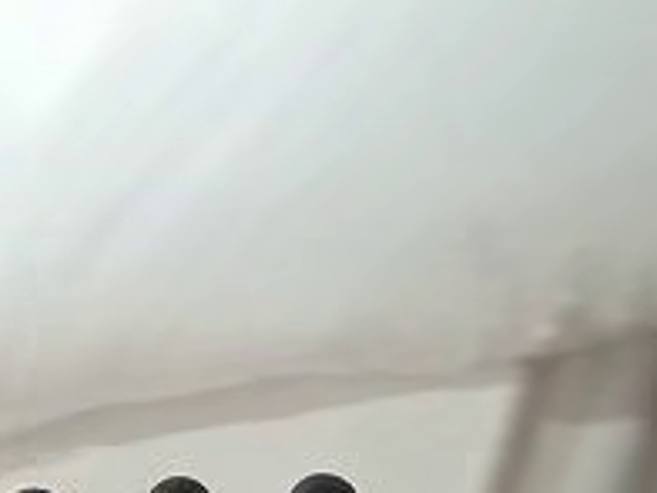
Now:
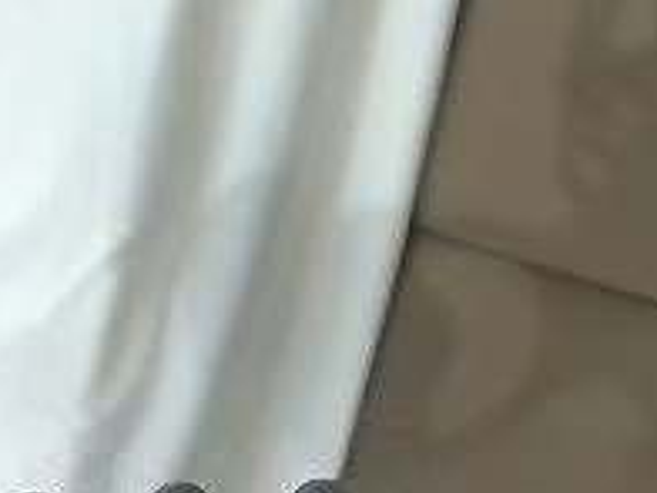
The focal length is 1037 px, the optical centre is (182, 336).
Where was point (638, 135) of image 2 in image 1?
out of view
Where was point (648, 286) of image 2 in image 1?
out of view
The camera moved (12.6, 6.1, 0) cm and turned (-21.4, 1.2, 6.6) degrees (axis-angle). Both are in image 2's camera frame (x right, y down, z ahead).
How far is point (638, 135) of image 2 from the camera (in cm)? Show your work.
In image 1: out of view, so can't triangulate
Depth ≈ 45.7 cm
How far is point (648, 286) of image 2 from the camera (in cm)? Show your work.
In image 1: out of view, so can't triangulate
Depth ≈ 45.3 cm
